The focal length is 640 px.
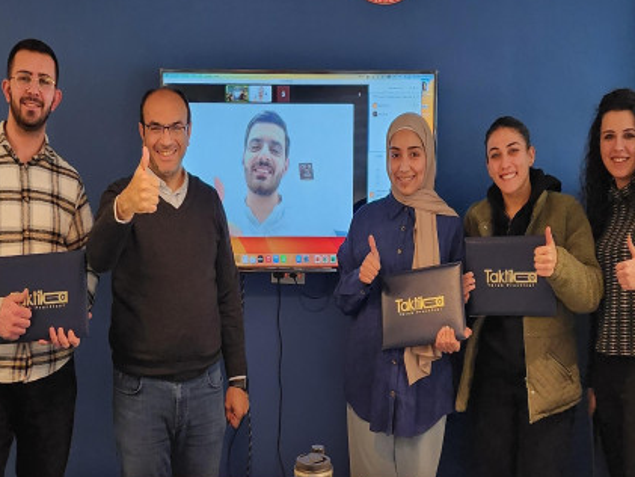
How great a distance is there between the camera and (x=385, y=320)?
2.16 metres

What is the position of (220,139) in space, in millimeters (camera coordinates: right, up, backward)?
(-418, 428, -2770)

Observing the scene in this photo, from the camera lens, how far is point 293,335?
2.97 m

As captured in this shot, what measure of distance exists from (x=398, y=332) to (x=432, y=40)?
1402 millimetres

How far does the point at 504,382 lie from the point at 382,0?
1.69 m

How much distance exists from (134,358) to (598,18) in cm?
240

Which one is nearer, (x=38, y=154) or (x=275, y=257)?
(x=38, y=154)

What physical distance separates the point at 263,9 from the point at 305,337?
149 centimetres

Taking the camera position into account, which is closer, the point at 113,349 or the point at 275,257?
the point at 113,349

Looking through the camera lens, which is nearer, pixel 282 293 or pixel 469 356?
pixel 469 356

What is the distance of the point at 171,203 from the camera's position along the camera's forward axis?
213 cm

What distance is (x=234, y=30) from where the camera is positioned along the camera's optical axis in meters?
2.84

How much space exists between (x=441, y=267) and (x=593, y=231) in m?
0.66

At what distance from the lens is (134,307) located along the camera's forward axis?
82.1 inches

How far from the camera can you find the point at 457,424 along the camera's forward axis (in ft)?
9.57

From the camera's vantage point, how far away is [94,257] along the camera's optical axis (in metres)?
1.99

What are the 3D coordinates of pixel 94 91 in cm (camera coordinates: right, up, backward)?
(-100, 66, -285)

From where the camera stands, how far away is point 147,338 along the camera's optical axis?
2.07m

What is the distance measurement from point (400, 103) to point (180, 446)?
161cm

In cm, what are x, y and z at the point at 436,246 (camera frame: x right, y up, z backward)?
(41, -3, -223)

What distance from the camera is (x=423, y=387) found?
2.21 m
